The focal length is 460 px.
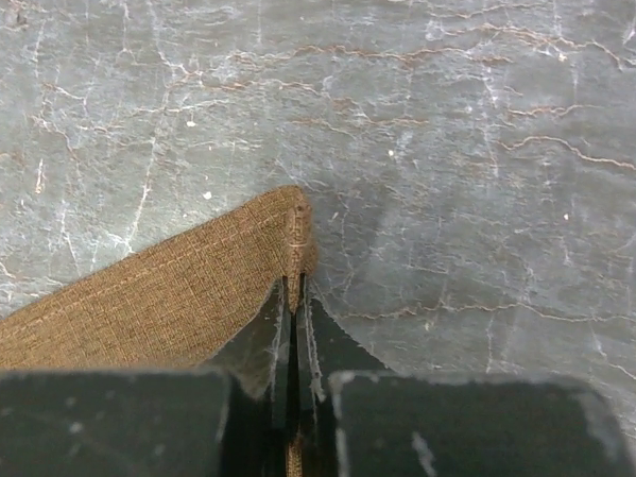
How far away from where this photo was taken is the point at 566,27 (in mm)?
147

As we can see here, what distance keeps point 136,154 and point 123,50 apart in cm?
3.8

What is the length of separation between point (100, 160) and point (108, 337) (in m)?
0.063

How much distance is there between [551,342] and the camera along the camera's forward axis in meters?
0.146

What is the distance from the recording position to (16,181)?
0.166 m

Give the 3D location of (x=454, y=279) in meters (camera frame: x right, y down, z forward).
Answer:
(0.044, 0.013, 0.150)

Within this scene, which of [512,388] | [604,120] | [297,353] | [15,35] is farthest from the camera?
[15,35]

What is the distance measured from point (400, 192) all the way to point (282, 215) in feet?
0.130

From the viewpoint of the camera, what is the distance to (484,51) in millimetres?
149

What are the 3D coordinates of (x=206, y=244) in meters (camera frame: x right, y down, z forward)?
(-0.039, 0.002, 0.157)

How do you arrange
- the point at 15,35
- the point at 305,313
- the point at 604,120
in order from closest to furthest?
the point at 305,313, the point at 604,120, the point at 15,35

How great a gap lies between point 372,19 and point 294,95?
36 mm

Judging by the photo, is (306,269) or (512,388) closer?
(512,388)

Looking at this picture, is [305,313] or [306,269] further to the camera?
[306,269]

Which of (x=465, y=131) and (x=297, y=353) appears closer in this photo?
(x=297, y=353)

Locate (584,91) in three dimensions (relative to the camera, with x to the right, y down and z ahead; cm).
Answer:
(8.4, -4.6, 14.6)

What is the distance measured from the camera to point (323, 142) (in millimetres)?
154

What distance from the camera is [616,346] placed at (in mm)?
145

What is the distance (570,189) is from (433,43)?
6.4 cm

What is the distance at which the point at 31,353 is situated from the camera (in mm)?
163

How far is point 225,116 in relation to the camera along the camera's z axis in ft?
0.518

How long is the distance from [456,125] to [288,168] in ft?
0.185

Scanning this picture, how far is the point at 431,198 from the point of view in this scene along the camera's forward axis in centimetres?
15.1
